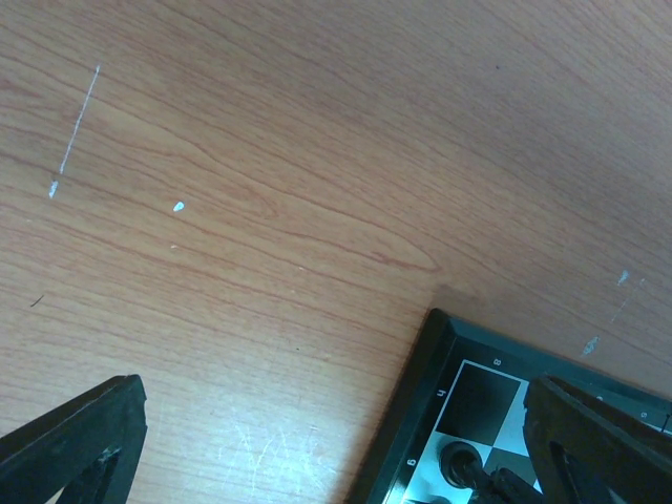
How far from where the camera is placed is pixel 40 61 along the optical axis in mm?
130

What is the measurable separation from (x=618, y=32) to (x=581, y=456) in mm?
194

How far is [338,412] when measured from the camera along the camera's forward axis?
177mm

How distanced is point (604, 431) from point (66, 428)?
9.0 cm

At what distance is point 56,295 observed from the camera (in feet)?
0.47

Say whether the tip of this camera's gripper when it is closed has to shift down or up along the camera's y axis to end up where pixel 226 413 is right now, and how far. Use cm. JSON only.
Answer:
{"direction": "down", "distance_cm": 2.9}

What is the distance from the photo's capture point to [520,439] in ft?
0.60

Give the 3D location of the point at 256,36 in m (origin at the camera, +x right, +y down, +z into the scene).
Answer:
(-0.027, -0.078, 0.146)

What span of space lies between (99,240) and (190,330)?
4.5 cm

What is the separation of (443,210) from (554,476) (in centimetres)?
11.2

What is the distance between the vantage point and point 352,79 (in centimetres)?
15.6

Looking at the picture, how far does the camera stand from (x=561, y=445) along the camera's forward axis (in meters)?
0.08

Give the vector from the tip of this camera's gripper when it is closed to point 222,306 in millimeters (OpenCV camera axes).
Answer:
(-43, -15, 62)

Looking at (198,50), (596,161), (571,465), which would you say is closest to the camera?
(571,465)

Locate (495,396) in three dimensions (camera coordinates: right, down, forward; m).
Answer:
(0.070, 0.061, 0.176)

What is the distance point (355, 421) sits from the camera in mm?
179

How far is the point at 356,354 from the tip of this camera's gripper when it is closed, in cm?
8.0

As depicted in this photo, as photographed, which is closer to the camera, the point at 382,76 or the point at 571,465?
the point at 571,465

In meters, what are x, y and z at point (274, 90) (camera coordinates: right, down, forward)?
(-0.021, -0.060, 0.150)

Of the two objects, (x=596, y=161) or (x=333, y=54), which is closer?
(x=333, y=54)

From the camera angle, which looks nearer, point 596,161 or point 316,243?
point 316,243

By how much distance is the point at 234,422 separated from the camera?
0.17m

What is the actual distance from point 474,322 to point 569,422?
11.2 cm

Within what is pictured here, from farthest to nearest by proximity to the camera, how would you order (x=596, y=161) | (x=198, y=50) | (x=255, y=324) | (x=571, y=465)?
(x=596, y=161), (x=255, y=324), (x=198, y=50), (x=571, y=465)

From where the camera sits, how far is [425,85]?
16.4 cm

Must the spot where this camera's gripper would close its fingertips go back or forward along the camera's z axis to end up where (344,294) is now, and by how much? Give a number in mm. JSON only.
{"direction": "forward", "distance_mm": 74}
